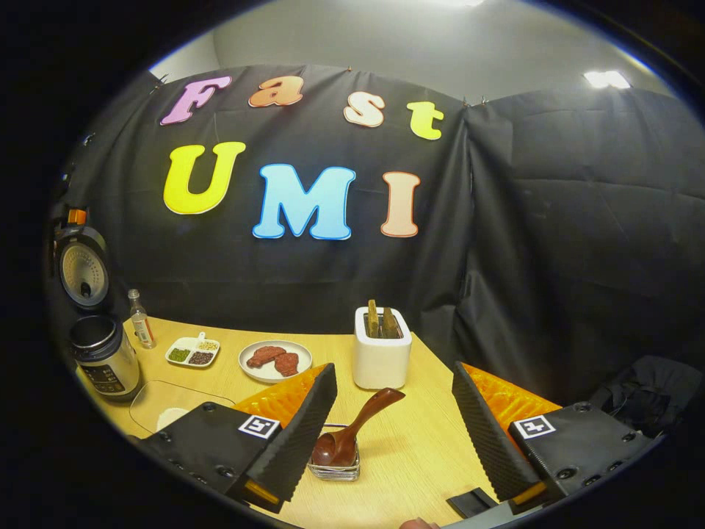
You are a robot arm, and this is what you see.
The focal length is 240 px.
the white chopstick holder at pixel column 381, row 360 distance from viewpoint ... 473 millimeters.
real distance the spot at pixel column 537, row 260 to the spot at pixel column 507, row 200 ... 321 millimeters.
range offset the spot at pixel column 399, row 296 behind the spot at pixel column 537, row 260 ... 345 millimeters.
the spot at pixel column 334, row 430 distance from viewpoint ... 353 millimeters.
measured distance the white chopstick holder at pixel column 381, row 360 to the spot at pixel column 529, row 157 ... 1025 millimeters.
the spot at pixel column 529, row 157 z-depth ... 686 millimeters.
Distance (the spot at pixel column 233, row 209, the spot at pixel column 334, row 430) ... 826 millimeters.
